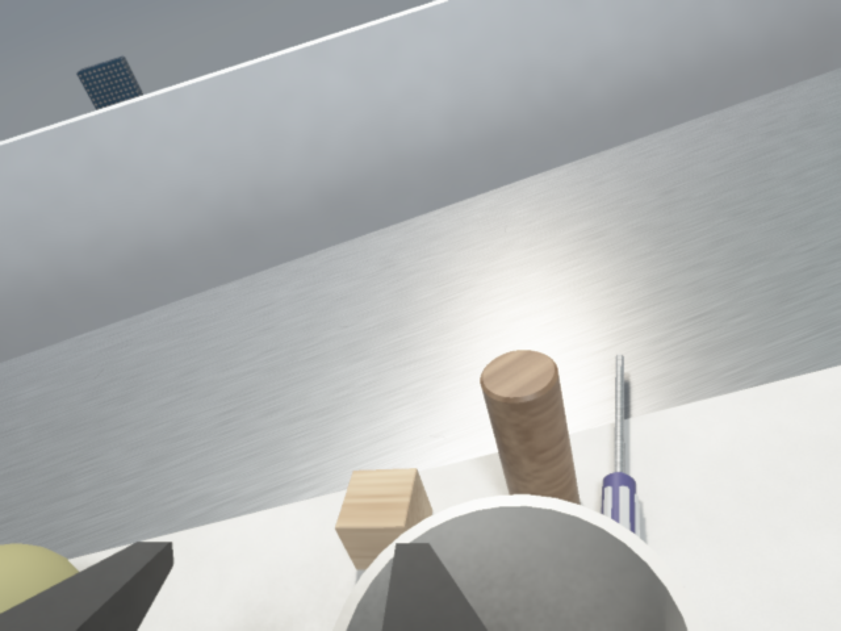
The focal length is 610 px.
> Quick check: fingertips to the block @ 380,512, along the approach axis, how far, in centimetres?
That'd be 11.6 centimetres.
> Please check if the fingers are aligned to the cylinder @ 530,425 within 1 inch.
no
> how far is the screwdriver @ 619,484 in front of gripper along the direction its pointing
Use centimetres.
12.1 centimetres from the fingertips.
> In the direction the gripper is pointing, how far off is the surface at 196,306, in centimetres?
Roughly 38.5 centimetres.
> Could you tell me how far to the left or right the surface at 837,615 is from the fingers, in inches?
For the surface at 837,615: 6.3 inches right.
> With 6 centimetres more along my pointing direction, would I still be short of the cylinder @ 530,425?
yes
